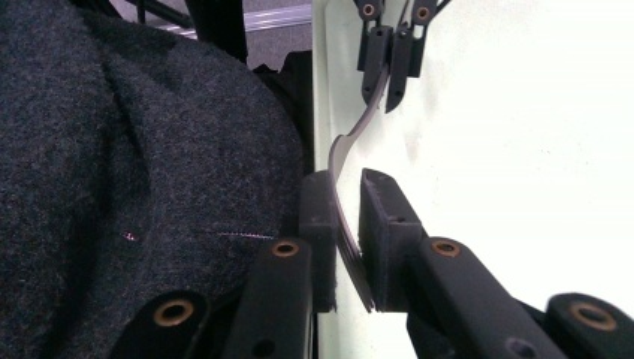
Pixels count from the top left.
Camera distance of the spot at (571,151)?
0.187 metres.
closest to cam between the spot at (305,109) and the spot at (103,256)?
The spot at (103,256).
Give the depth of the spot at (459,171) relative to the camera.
0.192 metres.
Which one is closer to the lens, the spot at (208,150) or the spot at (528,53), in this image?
The spot at (208,150).
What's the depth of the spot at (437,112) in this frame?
0.211 metres.
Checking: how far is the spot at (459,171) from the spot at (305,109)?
0.142 metres.
